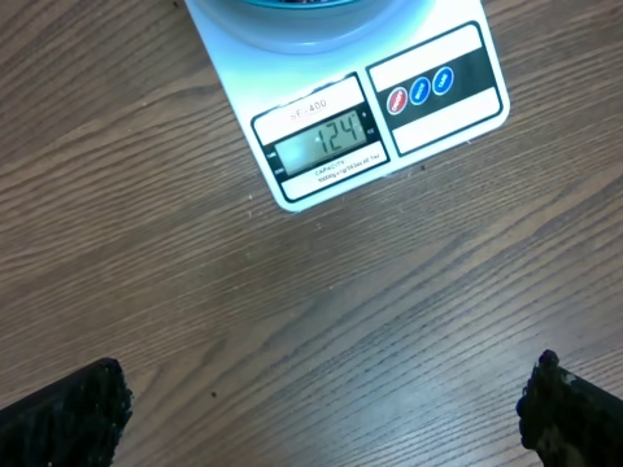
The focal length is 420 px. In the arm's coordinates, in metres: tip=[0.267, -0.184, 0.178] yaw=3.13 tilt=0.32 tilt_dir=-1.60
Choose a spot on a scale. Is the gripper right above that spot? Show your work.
Scale: at (436, 123)
Spot straight below the gripper: (331, 246)
Offset right in the image ≈ 0.063 m
Offset up in the image ≈ 0.079 m
Image right, in the arm's axes = (cos(yaw), sin(yaw)) = (cos(3.13), sin(3.13)) = (-1.000, 0.012)
Image up, in the arm's axes = (-sin(yaw), cos(yaw)) = (-0.012, -1.000)
Move = offset right × image right + offset up × image up = 0.063 × (-1.000, 0.012) + 0.079 × (-0.012, -1.000) = (-0.064, -0.078) m
Target = tip + move = (0.267, -0.184) + (-0.064, -0.078) = (0.203, -0.262) m
Length of the move = √((-0.064)² + (-0.078)²) = 0.101 m
Lined up (within 0.02 m)? 0.101 ≥ 0.02, so no
